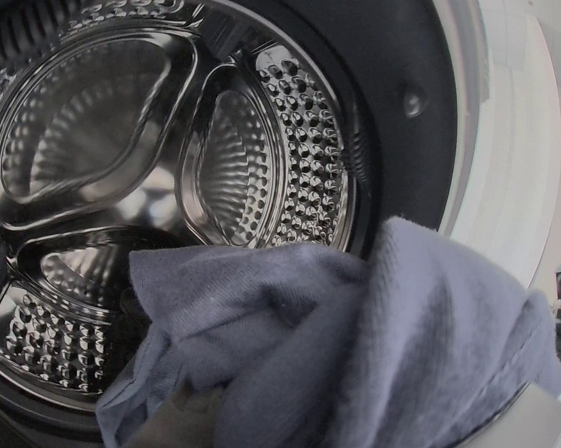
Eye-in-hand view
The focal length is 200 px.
what is distance of pixel x=130, y=86 to the camera
Answer in inches. Just the number. 7.3
how far apart the washing machine drum at x=130, y=159 and pixel x=238, y=226
Answer in inches. Just the number. 9.1
Need depth of the washing machine drum at x=130, y=159 from the camera. Answer in inches. Just the number. 8.1
Estimate the camera's range to pixel x=109, y=178. Answer in inches. Just the number. 7.8
What's the z-distance of pixel x=214, y=131 from the camera? Answer in inches. Just the number. 11.3
Report the depth value at pixel x=214, y=135. Answer in inches. Just the number. 11.4
